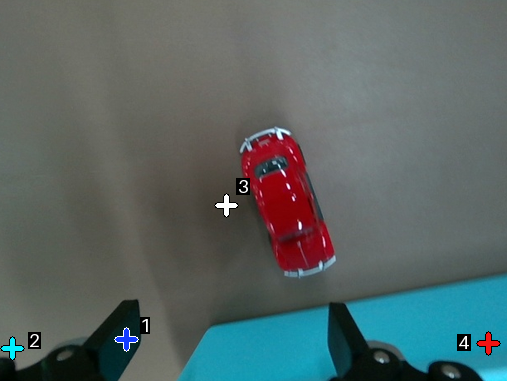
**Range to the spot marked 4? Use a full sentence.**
The spot marked 4 sits 0.174 m from the camera.

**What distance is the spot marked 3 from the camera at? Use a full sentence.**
The spot marked 3 lies at roughly 0.259 m from the camera.

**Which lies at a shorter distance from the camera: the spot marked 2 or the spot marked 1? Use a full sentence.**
Between the spot marked 2 and the spot marked 1, the one closer to the camera is the spot marked 1.

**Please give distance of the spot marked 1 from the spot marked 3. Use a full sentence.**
The vector from the spot marked 1 to the spot marked 3 has a length of 0.138 m.

